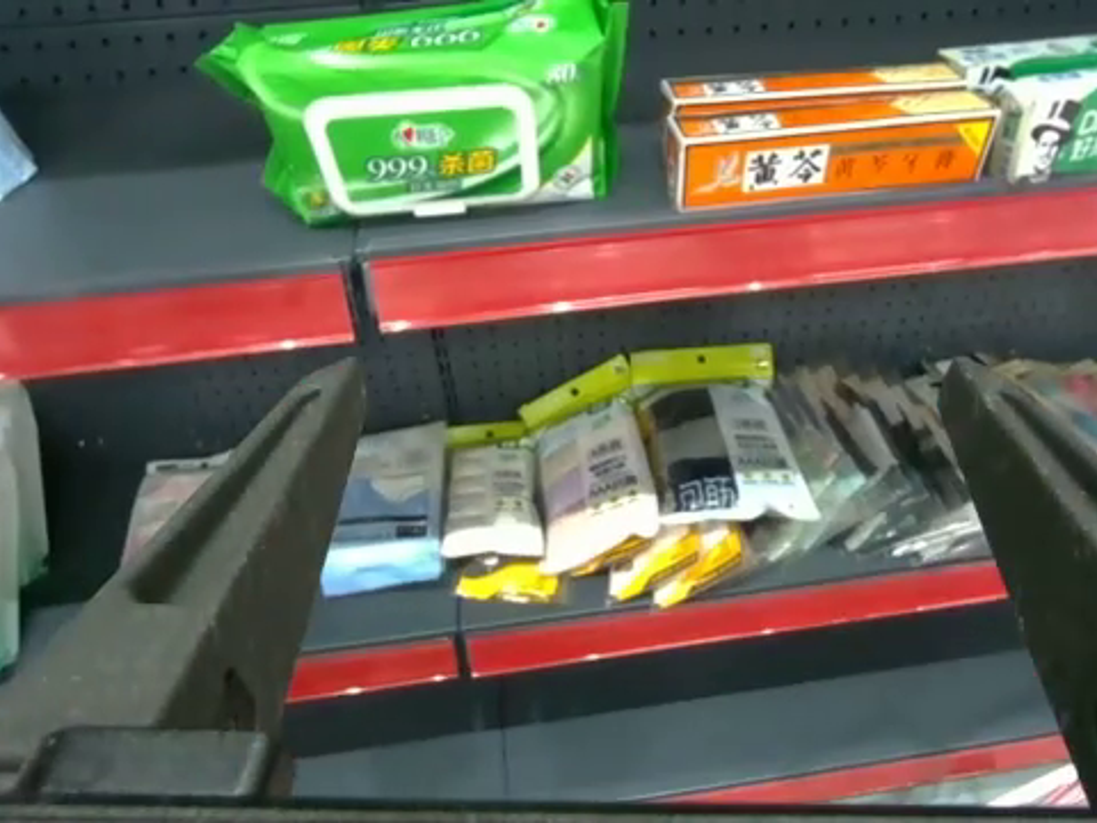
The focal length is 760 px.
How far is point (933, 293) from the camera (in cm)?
86.7
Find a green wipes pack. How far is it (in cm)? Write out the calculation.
Pixel: (439, 106)
Edges: (270, 127), (618, 91)
Apparent span = √((618 − 270)² + (127 − 91)²) = 350 px
Actual span ≈ 18.2 cm
Distance = focal length × actual span ÷ apparent span = 760 × 18.2 ÷ 350 = 39.5 cm
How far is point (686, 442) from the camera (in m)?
0.736
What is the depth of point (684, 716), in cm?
102.7
